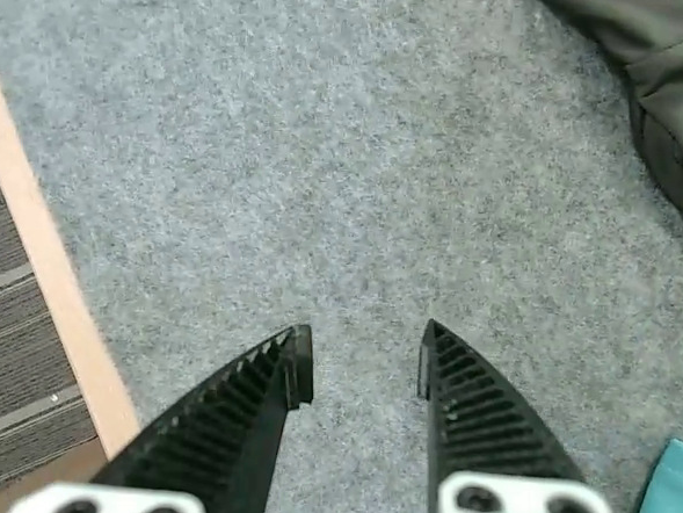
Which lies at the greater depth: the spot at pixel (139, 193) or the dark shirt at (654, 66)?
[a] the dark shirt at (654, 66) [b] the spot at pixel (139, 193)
b
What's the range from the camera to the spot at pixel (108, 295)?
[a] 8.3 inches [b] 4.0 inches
a
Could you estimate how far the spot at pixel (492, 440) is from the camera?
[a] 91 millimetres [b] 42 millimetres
a
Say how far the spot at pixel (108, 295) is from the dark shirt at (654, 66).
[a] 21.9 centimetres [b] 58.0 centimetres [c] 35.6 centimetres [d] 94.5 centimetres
a
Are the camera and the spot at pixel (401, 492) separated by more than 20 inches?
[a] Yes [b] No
b
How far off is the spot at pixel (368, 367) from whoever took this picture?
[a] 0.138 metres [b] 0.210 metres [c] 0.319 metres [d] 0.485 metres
b
